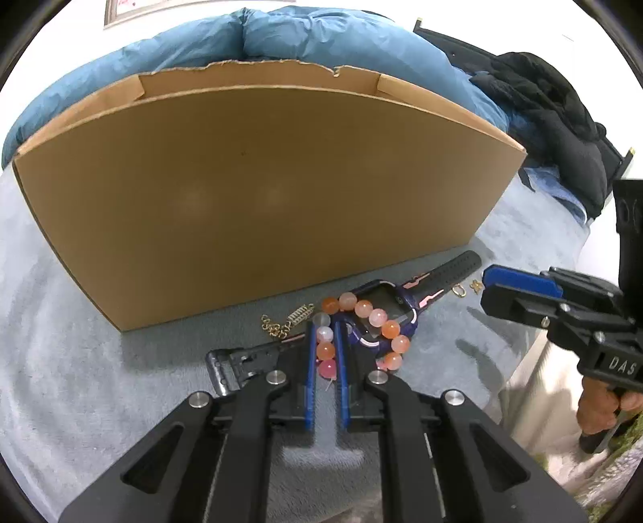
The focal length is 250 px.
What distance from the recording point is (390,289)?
5.74 inches

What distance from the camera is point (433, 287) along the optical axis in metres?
0.164

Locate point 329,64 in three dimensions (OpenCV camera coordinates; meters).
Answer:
(0.014, -0.410, 0.366)

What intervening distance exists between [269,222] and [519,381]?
0.658 ft

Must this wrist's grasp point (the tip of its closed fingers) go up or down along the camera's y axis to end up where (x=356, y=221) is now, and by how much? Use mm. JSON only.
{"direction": "up", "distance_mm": 57}

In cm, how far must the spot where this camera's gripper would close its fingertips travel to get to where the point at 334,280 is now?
3.7

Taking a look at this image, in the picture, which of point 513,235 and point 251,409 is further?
point 513,235

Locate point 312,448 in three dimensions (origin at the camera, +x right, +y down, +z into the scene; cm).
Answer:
(-0.5, 8.0, 9.1)

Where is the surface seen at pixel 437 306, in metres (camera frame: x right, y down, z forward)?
(0.078, 0.024, 0.155)

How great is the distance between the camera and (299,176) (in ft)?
0.259

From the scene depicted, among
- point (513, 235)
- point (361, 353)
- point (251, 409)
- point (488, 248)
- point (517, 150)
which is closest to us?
point (251, 409)

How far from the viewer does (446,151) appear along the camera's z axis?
93 millimetres

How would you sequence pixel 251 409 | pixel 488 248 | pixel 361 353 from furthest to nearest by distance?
pixel 488 248, pixel 361 353, pixel 251 409

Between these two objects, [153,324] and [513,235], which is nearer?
[153,324]

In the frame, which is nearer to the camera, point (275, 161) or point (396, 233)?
point (275, 161)

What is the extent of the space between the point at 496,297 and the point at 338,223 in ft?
0.295

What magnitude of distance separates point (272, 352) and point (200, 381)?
0.129ft

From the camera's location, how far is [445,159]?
0.098 meters

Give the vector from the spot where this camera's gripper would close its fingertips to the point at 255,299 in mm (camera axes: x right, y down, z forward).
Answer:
(-36, -20, 1)

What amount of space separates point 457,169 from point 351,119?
0.075 m

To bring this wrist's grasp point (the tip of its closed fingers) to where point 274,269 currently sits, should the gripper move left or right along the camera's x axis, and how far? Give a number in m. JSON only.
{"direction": "left", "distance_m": 0.023}

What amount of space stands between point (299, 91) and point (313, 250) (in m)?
0.074

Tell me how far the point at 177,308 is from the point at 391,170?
0.385ft

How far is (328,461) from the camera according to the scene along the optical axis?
3.47 inches

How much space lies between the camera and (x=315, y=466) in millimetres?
86

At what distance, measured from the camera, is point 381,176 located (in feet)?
0.305

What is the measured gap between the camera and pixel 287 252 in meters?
0.110
